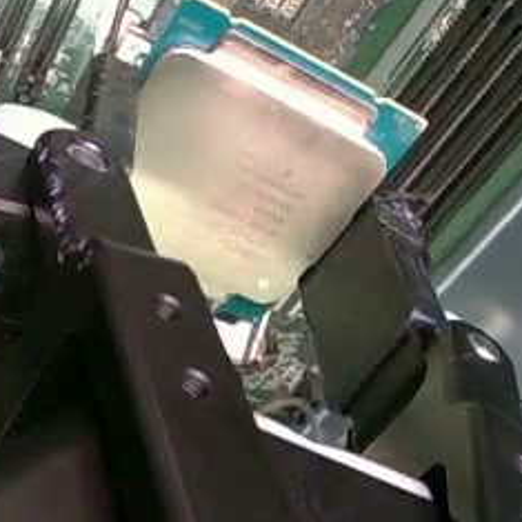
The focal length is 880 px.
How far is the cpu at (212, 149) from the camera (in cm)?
15.3
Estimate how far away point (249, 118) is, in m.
0.14
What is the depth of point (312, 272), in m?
0.16
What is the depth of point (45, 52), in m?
0.23
